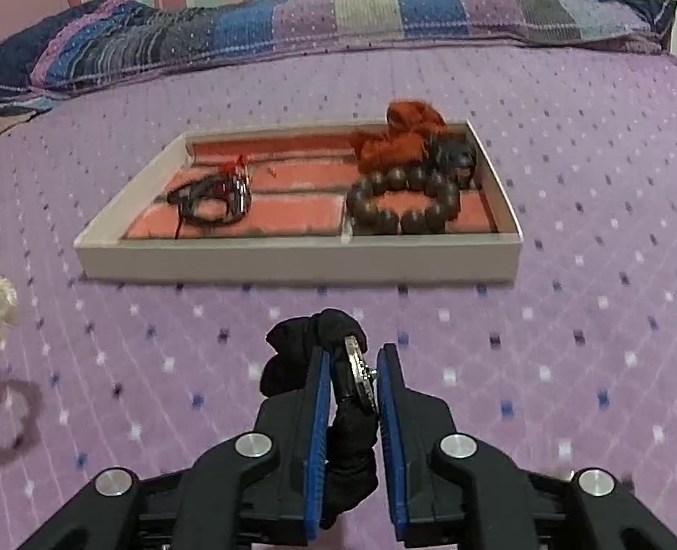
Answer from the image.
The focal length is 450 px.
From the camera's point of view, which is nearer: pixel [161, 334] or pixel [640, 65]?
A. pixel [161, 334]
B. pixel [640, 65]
A
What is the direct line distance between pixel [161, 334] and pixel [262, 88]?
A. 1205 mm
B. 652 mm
B
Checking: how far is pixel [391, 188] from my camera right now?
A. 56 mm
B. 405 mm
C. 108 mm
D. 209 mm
B
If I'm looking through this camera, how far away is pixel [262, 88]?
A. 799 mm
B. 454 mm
A
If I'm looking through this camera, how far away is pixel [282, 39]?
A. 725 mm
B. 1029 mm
B
